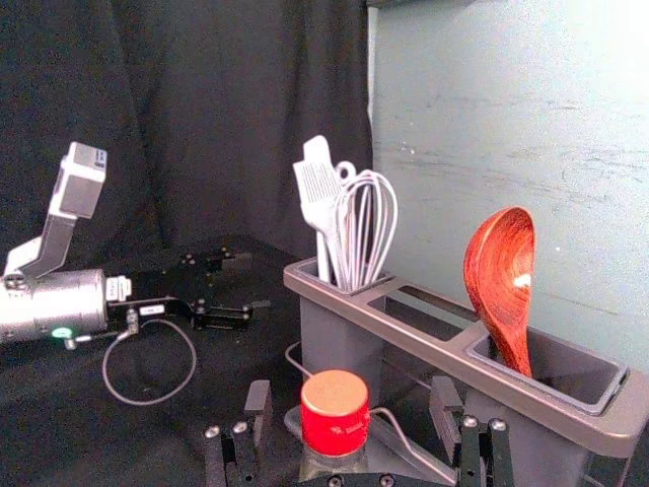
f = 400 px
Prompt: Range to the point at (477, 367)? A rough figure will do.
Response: around 20 cm

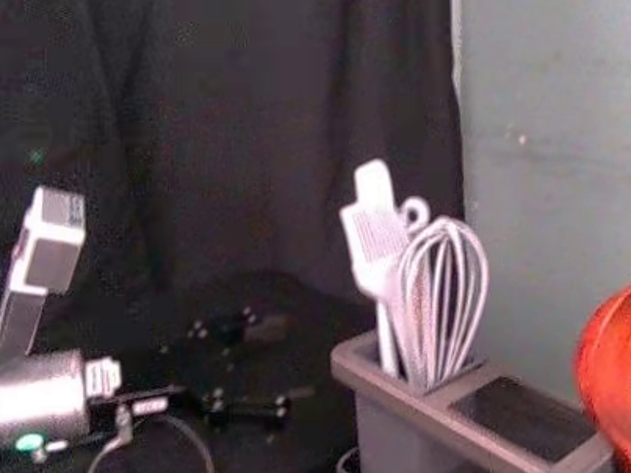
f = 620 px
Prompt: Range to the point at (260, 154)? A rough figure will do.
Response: around 90 cm

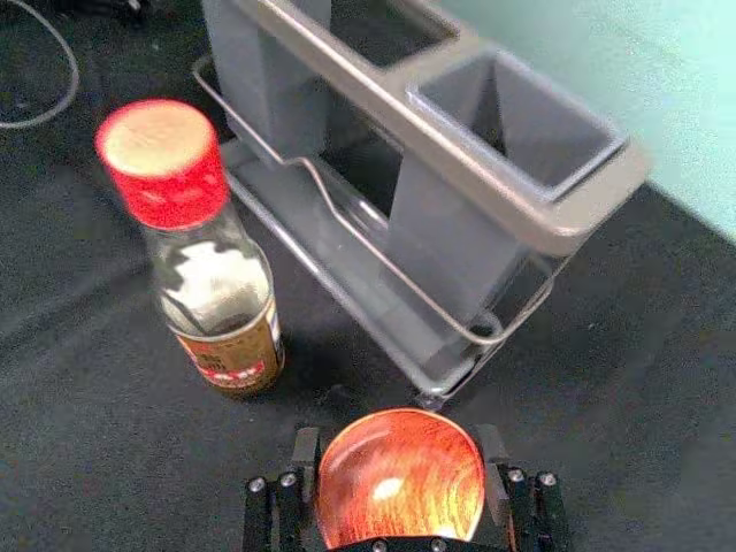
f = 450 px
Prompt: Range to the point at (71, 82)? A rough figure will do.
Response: around 36 cm

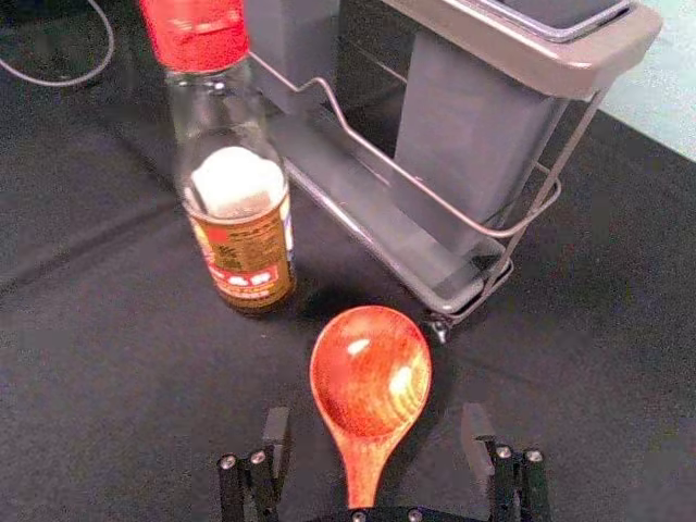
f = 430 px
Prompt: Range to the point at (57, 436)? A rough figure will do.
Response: around 21 cm

